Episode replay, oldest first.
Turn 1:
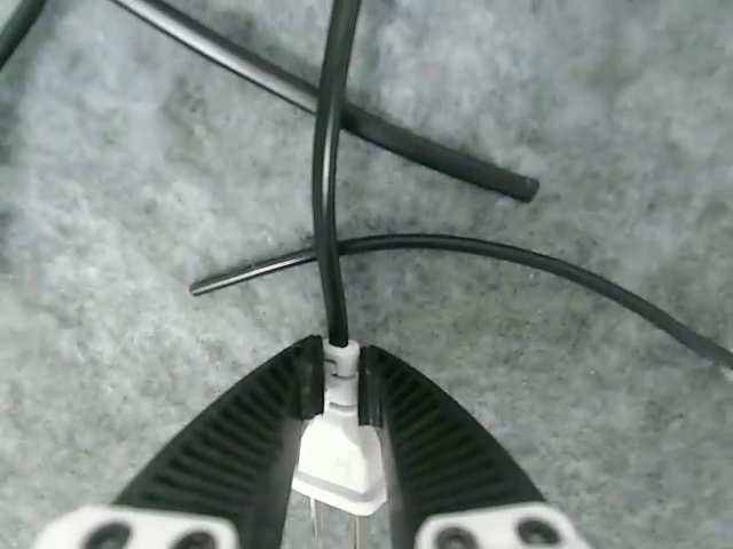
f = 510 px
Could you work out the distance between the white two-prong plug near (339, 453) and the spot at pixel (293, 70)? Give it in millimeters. Around 89 millimetres.
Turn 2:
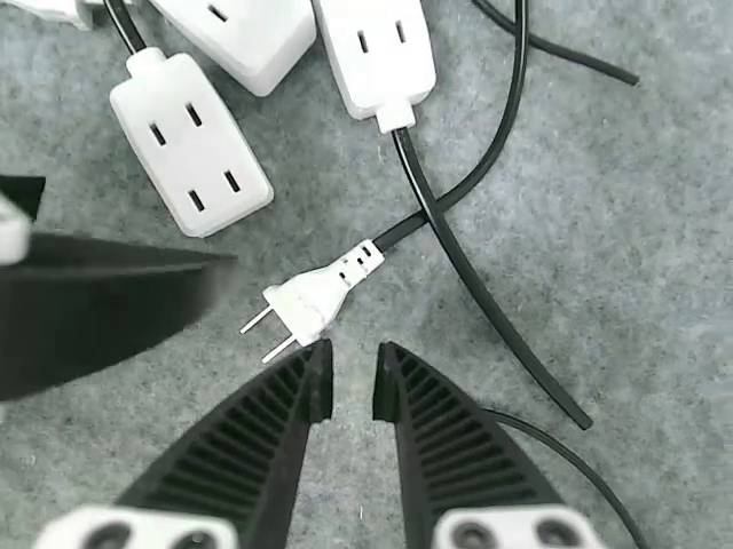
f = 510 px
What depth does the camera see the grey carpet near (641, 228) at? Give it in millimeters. Roughly 192 millimetres from the viewpoint.
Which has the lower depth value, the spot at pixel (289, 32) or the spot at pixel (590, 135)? That would be the spot at pixel (289, 32).
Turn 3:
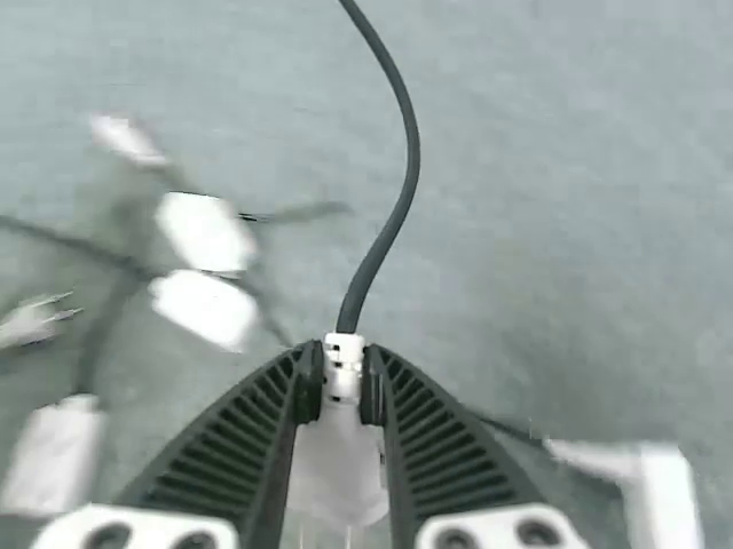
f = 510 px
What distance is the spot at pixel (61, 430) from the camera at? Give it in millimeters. Around 255 millimetres.
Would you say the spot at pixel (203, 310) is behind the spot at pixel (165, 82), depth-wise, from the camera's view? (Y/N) N
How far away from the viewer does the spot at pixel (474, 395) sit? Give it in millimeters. Somewhere near 284 millimetres.
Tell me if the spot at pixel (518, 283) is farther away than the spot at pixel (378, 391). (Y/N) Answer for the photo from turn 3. Y
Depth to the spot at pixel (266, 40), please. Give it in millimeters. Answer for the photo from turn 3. Around 389 millimetres.
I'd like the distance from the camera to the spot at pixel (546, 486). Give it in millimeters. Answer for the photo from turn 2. The camera is 85 millimetres from the spot at pixel (546, 486).
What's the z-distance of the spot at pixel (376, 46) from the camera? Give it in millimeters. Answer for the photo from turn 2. It's 157 millimetres away.
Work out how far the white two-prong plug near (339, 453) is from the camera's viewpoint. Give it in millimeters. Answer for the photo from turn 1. I'd say 127 millimetres.
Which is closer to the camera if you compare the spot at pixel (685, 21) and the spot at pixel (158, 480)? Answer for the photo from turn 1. Going with the spot at pixel (158, 480).
